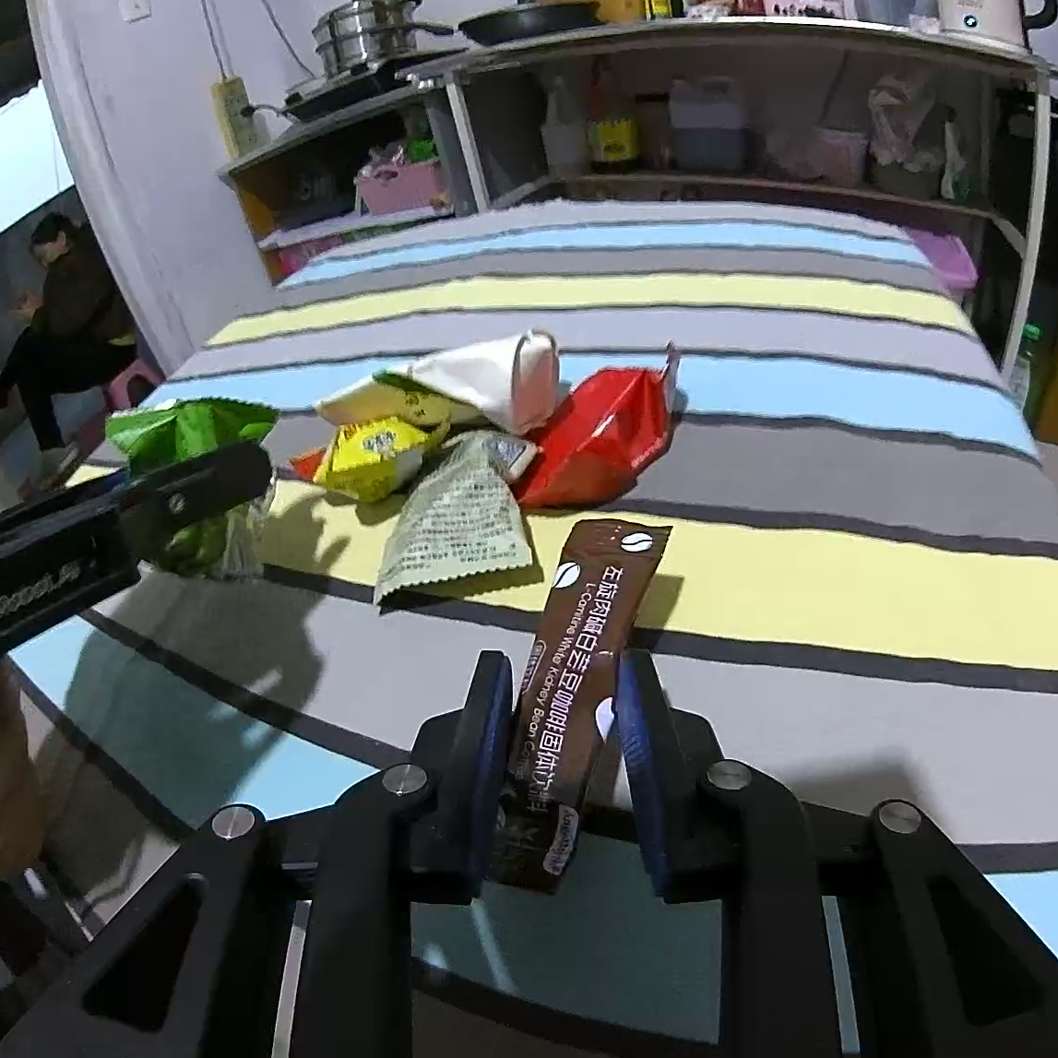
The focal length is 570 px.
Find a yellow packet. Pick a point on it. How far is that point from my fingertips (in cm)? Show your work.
Where the fingertips would meet: pixel (562, 684), depth: about 12.9 cm
Yellow packet: pixel (370, 460), depth: about 19.5 cm
Forward = object depth - fingertip depth = 19.5 - 12.9 = 6.6 cm
Right of the fingertips: about -6.8 cm
Down from the fingertips: about -6.1 cm
Distance = sqrt(forward^2 + right^2 + down^2) = sqrt(6.6^2 + (-6.8)^2 + (-6.1)^2) = 11.3 cm
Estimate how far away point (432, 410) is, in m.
0.20
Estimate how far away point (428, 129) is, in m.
0.90
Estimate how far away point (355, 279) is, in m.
0.43
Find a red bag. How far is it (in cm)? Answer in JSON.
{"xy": [611, 426], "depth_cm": 18.8}
